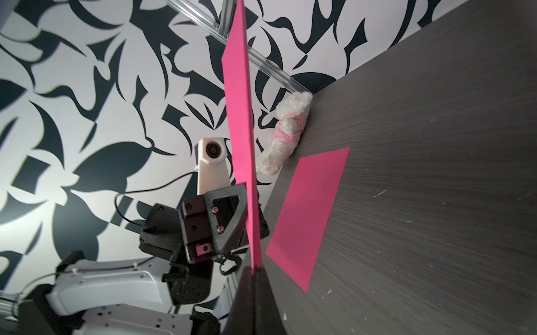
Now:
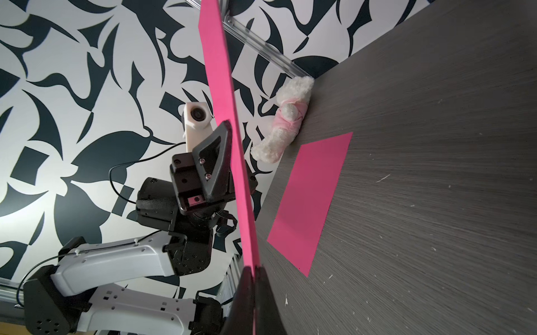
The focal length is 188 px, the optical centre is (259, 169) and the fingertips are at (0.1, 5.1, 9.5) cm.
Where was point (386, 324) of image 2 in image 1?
out of view
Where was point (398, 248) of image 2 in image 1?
[395, 263]
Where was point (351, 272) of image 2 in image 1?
[350, 288]
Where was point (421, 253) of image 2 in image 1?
[417, 269]
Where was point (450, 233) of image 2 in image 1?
[445, 249]
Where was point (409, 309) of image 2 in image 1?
[407, 326]
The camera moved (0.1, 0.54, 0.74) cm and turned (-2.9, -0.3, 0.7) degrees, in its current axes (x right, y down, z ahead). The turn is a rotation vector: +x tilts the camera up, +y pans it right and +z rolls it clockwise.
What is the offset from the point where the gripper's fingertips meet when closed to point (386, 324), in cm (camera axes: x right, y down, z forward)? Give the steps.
Same point in image 1: out of view, so can't triangulate
Depth by eye ≈ 22.1 cm
Right of the camera ≈ 15.1 cm
Down from the camera ≈ 17.1 cm
From the fingertips = (right, down, depth) − fingertips = (15.1, 17.1, 22.1) − (0.1, 5.1, 9.5) = (15.0, 12.0, 12.6) cm
If I closed now, would that point be between the fingertips? no
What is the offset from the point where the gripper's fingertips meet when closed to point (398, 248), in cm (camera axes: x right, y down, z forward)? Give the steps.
Same point in image 1: (395, 263)
Lens distortion: small
Without the rotation = (395, 263) rotated by (2.9, 0.3, -0.7) degrees = (394, 250)
Parallax in x = 394 − 398 = -4 px, too small to triangulate
Depth by eye ≈ 24.1 cm
Right of the camera ≈ 17.9 cm
Down from the camera ≈ 9.5 cm
From the fingertips = (right, down, depth) − fingertips = (17.9, 9.5, 24.1) − (0.1, 5.1, 9.5) = (17.8, 4.4, 14.6) cm
If I closed now, would that point be between the fingertips? no
